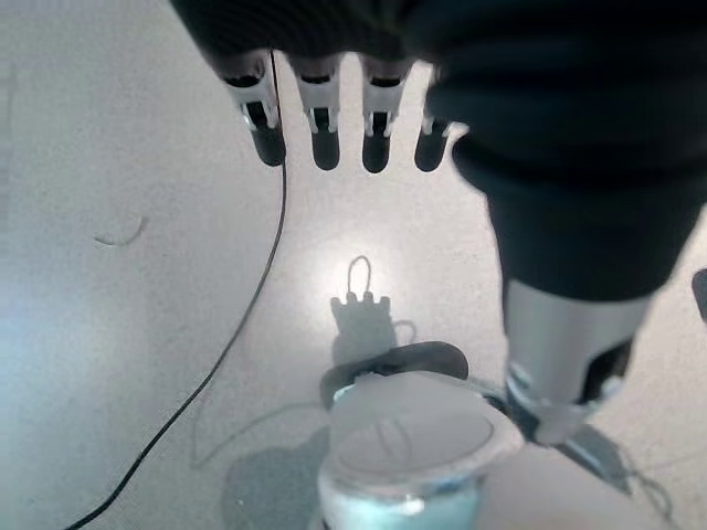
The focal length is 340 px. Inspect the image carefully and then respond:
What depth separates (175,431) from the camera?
447 millimetres

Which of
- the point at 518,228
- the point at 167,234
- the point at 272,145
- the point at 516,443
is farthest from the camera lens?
the point at 167,234

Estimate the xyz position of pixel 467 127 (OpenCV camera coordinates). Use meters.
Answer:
(0.021, -0.031, 0.068)

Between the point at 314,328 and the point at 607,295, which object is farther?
the point at 314,328

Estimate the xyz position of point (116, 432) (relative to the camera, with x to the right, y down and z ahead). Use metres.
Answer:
(-0.316, 0.190, 0.448)

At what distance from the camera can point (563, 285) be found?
2.82 inches

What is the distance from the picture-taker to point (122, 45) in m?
0.571

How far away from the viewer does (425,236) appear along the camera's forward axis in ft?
1.644

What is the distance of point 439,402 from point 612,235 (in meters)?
0.208

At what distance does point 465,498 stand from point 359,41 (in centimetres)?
18.7

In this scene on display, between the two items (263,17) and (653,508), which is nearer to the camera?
(263,17)

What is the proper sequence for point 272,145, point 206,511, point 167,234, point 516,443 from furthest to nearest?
point 167,234 > point 206,511 > point 516,443 > point 272,145

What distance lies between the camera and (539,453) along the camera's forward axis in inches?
8.46

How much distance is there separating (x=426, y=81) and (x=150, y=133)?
441 mm

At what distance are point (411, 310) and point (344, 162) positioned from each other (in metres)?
0.248

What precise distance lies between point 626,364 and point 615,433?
19.24 inches

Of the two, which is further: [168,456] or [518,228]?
[168,456]

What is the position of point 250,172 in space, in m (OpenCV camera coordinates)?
(-0.167, -0.170, 0.523)

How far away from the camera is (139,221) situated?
505 millimetres

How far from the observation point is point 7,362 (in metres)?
0.467

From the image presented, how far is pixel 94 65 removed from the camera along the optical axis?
0.565 m

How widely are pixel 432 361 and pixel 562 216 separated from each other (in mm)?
404

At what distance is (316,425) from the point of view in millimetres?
445
